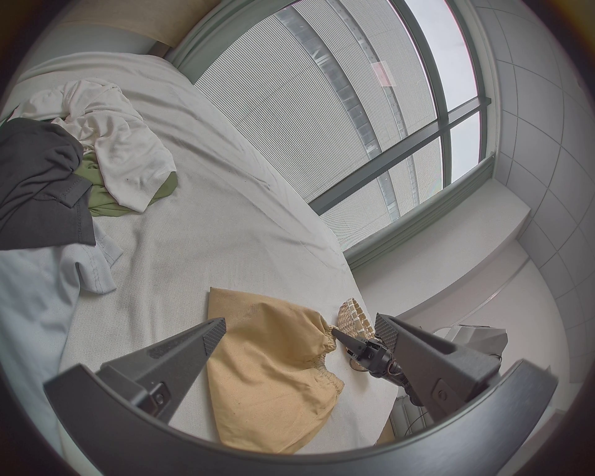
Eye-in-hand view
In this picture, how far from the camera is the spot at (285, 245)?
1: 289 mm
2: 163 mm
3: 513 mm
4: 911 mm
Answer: 3
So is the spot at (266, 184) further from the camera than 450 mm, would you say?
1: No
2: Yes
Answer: 2
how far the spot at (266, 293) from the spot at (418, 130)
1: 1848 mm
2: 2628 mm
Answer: 1
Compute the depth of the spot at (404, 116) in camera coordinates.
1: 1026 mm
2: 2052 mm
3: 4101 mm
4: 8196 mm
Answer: 1
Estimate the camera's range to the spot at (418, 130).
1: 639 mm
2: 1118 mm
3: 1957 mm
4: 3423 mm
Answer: 2
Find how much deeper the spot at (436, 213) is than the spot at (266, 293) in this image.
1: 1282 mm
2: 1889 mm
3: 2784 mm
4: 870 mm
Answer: 1
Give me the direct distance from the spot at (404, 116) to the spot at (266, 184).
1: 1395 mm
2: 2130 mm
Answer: 1
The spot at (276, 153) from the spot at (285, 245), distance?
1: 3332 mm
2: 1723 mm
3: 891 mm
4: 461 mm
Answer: 3
